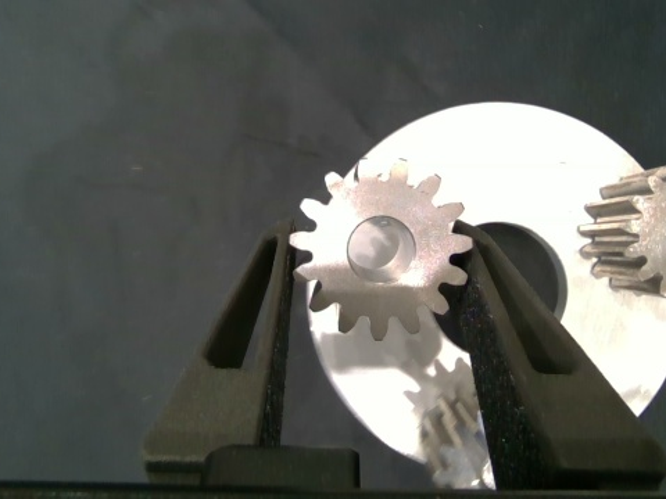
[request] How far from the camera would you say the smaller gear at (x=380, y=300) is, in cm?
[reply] The depth is 10.4 centimetres.
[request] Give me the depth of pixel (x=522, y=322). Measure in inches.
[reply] Around 3.6 inches.
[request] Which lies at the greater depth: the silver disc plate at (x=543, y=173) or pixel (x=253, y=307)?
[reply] It would be the silver disc plate at (x=543, y=173).
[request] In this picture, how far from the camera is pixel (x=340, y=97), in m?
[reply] Pixel (x=340, y=97) sits about 0.173 metres away.
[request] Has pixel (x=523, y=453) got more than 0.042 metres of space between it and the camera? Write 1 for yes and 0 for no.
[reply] 1
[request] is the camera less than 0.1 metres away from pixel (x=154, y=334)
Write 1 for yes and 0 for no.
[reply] 0
